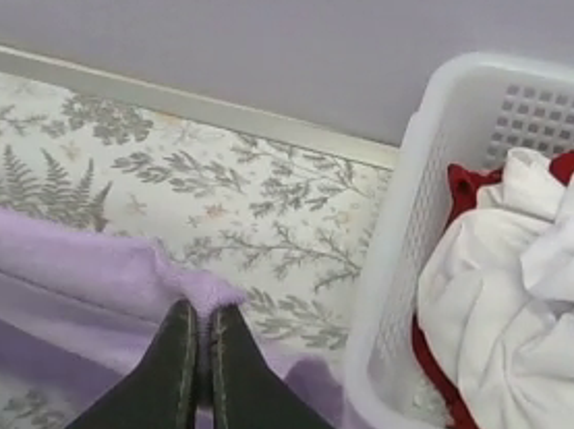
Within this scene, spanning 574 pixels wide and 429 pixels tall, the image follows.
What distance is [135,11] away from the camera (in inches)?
24.28

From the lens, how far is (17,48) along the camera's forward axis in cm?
70.6

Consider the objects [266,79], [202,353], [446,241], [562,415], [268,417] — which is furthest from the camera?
[266,79]

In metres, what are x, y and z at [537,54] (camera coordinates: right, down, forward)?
(0.160, -0.102, 0.537)

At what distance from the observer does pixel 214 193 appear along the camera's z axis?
2.043 ft

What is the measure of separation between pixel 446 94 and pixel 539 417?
207 mm

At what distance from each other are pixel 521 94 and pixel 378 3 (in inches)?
4.36

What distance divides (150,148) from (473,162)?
0.813 feet

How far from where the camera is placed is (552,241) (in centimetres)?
48.3

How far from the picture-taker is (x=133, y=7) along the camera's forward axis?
0.613m

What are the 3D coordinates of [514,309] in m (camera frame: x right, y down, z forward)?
(0.133, 0.056, 0.492)

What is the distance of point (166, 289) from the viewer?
16.2 cm

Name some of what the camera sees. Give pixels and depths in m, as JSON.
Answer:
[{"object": "white plastic lattice basket", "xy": [463, 98], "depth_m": 0.547}]

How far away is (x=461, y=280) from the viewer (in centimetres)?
51.0

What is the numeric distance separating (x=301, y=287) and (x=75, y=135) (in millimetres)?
225

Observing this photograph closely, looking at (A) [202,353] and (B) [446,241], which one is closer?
(A) [202,353]

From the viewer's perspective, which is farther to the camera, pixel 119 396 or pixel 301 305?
pixel 301 305

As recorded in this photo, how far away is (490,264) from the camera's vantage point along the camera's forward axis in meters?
0.507
